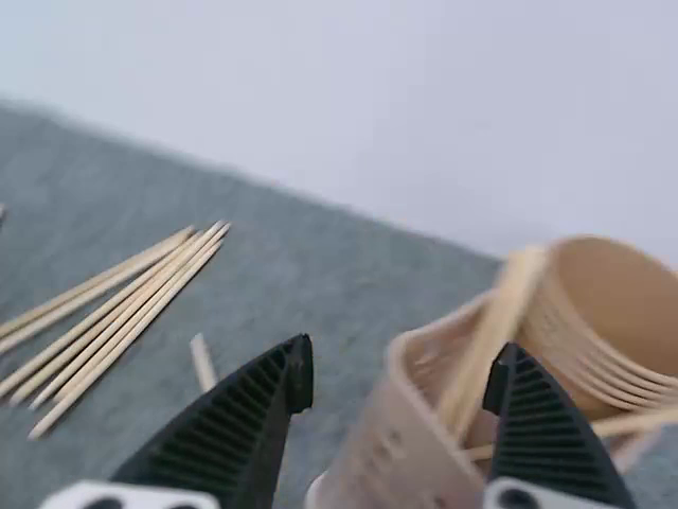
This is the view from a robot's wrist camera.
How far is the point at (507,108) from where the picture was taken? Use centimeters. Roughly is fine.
About 38 cm from the camera.
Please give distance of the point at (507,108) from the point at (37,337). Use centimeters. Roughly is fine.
Roughly 37 cm.
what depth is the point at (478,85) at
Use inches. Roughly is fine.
Around 15 in.
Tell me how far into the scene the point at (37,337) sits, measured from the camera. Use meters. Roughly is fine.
I'd say 0.30 m.
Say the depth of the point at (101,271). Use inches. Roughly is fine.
It's roughly 13 in from the lens.
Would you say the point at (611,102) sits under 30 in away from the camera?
yes
